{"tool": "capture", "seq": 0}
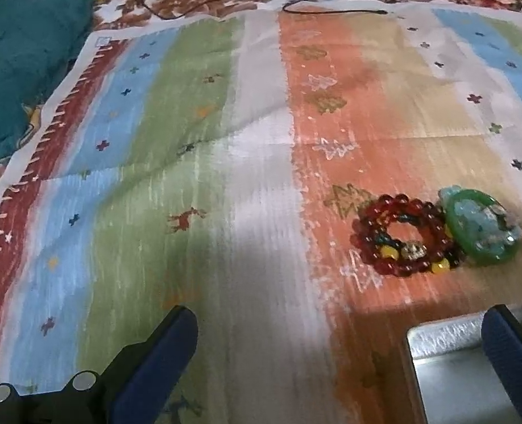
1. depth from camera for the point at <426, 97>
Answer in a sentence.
It's 37.3 centimeters away.
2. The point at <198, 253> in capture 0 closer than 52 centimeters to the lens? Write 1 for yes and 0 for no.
1
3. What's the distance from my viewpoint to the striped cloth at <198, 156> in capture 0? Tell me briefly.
Estimated at 33.2 centimeters.
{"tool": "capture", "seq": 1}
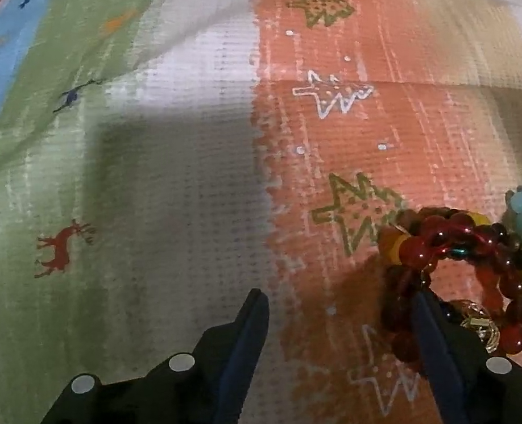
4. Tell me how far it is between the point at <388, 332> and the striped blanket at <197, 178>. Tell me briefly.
Close to 10.7 centimeters.
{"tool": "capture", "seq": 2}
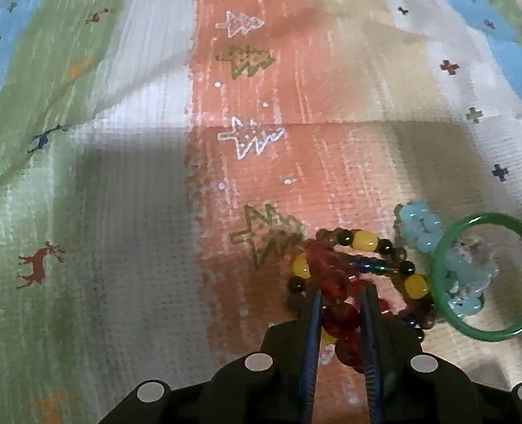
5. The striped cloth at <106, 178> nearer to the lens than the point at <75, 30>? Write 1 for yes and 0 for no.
1
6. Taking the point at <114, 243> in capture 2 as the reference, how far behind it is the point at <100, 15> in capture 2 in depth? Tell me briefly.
Something like 8.8 centimeters.
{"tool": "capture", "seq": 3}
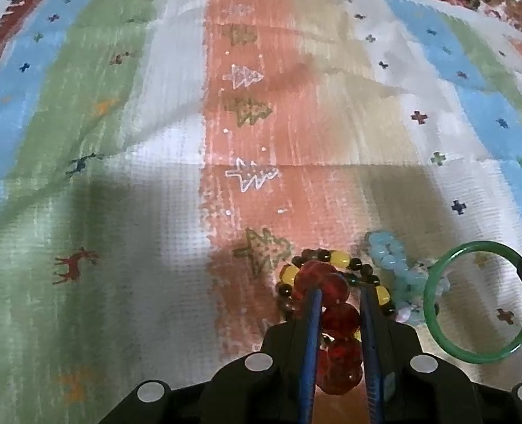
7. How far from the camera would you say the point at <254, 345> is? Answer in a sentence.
The depth is 21.5 centimeters.
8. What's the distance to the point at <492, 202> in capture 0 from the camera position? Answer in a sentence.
The point at <492, 202> in capture 0 sits about 25.6 centimeters away.
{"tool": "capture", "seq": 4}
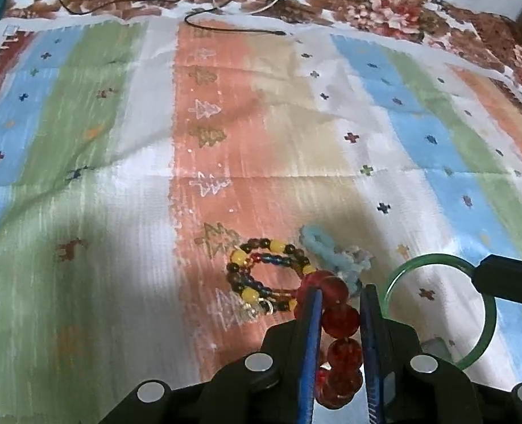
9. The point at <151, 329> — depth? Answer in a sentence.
The point at <151, 329> sits about 26.0 centimeters away.
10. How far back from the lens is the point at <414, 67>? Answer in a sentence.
The point at <414, 67> sits about 67.0 centimeters away.
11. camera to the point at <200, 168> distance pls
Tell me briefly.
Looks like 37.5 centimeters.
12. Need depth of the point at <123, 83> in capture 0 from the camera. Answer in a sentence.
The depth is 48.8 centimeters.
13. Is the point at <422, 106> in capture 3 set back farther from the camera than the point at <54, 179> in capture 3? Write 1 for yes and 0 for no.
1
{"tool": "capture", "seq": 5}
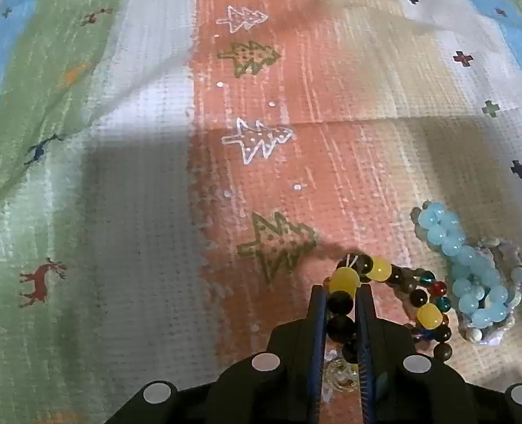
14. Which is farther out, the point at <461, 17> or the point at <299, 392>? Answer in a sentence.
My answer is the point at <461, 17>.
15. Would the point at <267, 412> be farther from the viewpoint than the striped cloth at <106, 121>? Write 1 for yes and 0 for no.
0
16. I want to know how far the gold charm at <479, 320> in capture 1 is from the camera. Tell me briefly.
Approximately 12.0 centimeters.
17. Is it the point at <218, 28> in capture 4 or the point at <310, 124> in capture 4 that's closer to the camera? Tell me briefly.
Should be the point at <310, 124> in capture 4.
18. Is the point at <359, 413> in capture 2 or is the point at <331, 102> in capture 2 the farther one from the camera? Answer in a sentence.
The point at <331, 102> in capture 2 is farther.
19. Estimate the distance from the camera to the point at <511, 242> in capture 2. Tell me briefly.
Roughly 20.6 centimeters.
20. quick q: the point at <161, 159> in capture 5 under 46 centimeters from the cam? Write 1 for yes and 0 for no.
1
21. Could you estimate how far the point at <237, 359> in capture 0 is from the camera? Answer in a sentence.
Its depth is about 21.5 centimeters.
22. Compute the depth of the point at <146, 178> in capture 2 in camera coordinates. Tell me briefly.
20.8 centimeters from the camera.
